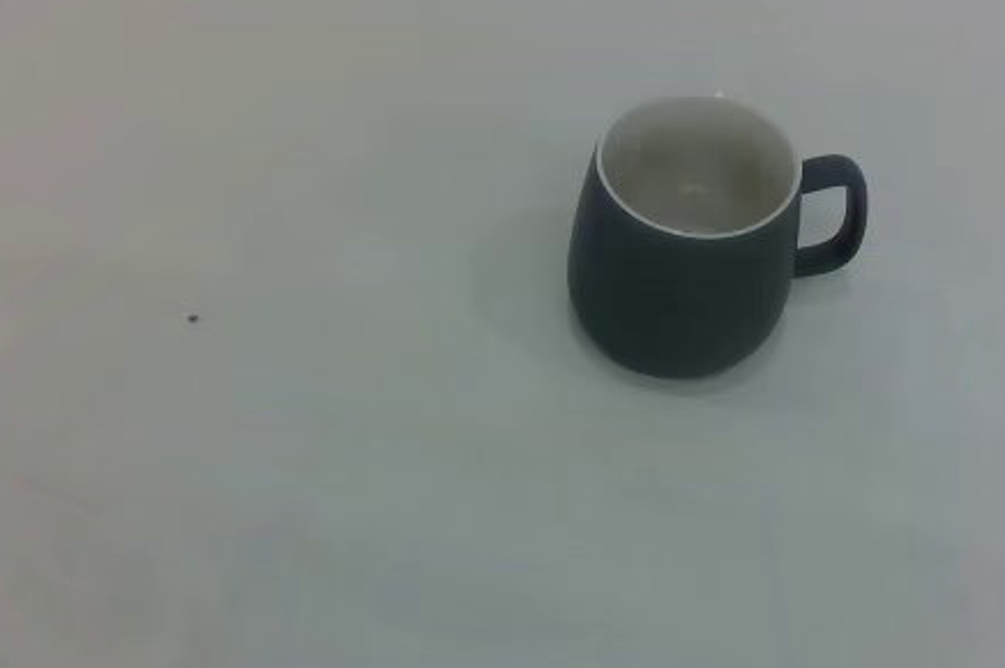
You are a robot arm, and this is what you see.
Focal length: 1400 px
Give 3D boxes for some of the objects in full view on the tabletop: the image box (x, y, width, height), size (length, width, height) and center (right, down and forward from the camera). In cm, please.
dark gray mug: [569, 97, 298, 281], [12.6, 9.0, 7.9], [8.5, -4.8, 57.5] cm

